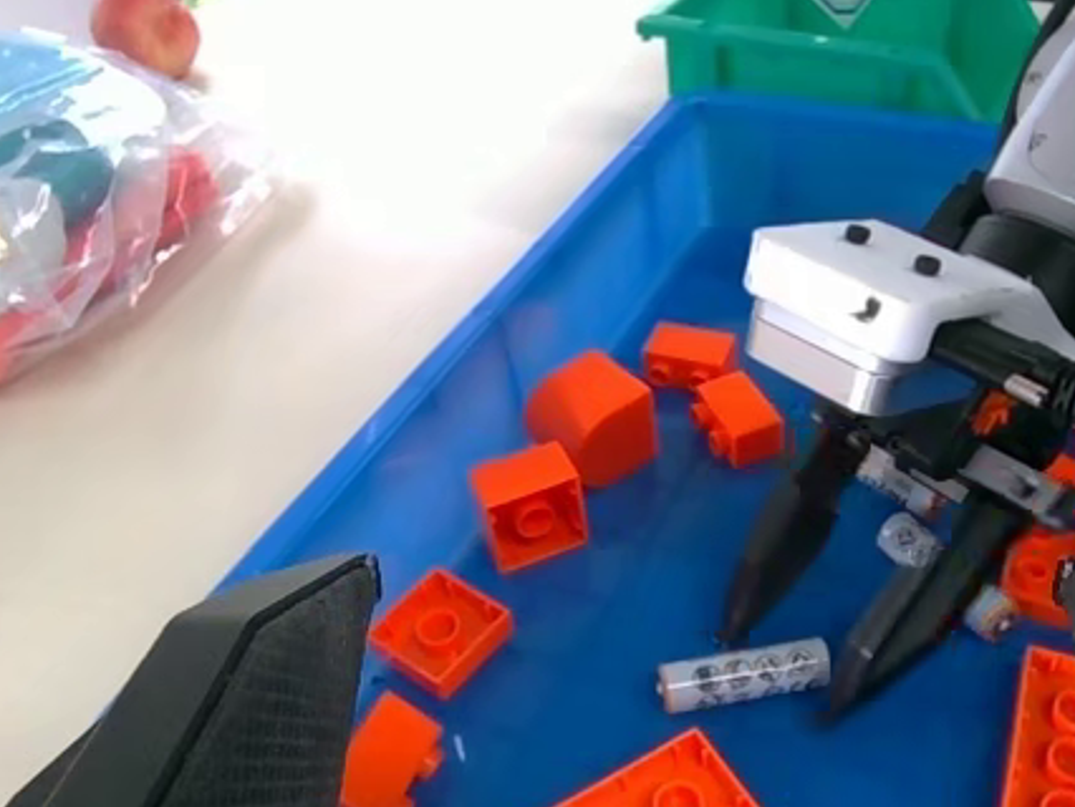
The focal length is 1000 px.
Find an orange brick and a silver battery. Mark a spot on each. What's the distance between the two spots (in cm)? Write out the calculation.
Orange brick: pixel (531, 490), depth ≈ 28.1 cm
Silver battery: pixel (793, 667), depth ≈ 25.7 cm
Difference in the image plane ≈ 8.4 cm
Depth difference = 28.1 − 25.7 = 2.4 cm
Distance = √(difference in the image plane² + depth difference²) = √(8.4² + 2.4²) = 8.7 cm
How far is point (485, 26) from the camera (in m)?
0.628
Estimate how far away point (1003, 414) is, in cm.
23.9
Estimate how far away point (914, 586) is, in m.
0.256
